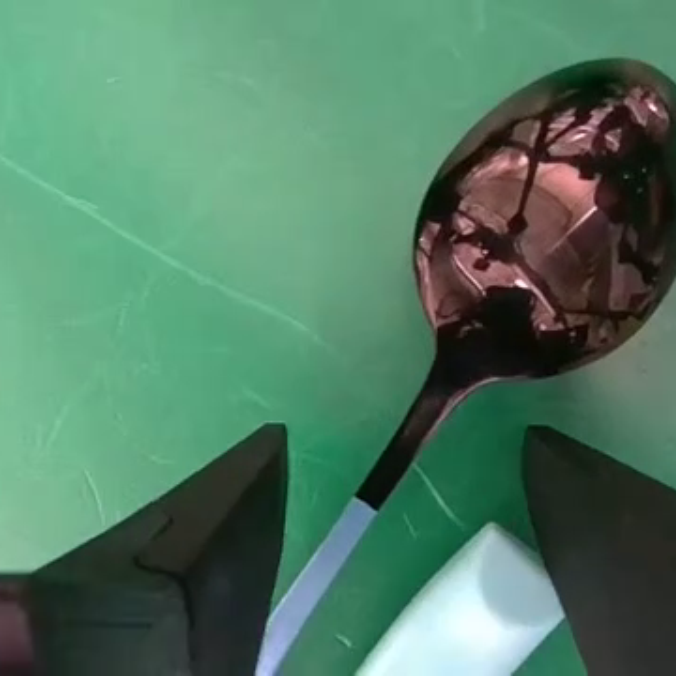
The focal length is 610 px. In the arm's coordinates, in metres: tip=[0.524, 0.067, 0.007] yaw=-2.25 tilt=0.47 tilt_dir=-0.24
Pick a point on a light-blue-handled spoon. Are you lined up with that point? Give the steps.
Light-blue-handled spoon: pixel (562, 188)
Where the gripper would land: (408, 449)
Gap right in the picture ≈ 0.026 m
Gap up in the picture ≈ 0.041 m
Picture right, in the arm's axes = (cos(yaw), sin(yaw)) = (cos(-2.25), sin(-2.25)) = (-0.628, -0.778)
Picture up, in the arm's axes = (-sin(yaw), cos(yaw)) = (0.778, -0.628)
Move = gap right × picture right + gap up × picture up = 0.026 × (-0.628, -0.778) + 0.041 × (0.778, -0.628) = (0.016, -0.046) m
Goal = tip + move = (0.524, 0.067) + (0.016, -0.046) = (0.540, 0.021) m
Distance to move = √(0.016² + (-0.046)²) = 0.049 m
Lined up (within 0.02 m)? 0.049 ≥ 0.02, so no
